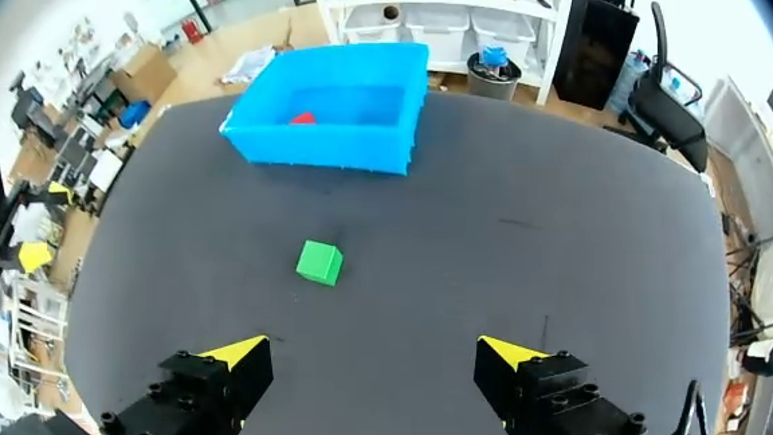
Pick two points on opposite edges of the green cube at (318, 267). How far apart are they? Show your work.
True size ≈ 3.4 cm
Edges: (314, 280), (326, 243)
Apparent size = √((326 - 314)² + (280 - 243)²) = 39 px
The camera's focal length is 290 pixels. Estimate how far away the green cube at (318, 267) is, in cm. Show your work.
Distance = focal length · true size / apparent size = 290 · 3.4 / 39 = 25.3 cm
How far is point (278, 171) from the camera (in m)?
0.324
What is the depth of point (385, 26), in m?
1.071
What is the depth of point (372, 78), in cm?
35.0
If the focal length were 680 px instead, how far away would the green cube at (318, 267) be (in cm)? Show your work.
Distance = focal length · true size / apparent size = 680 · 3.4 / 39 = 59.3 cm
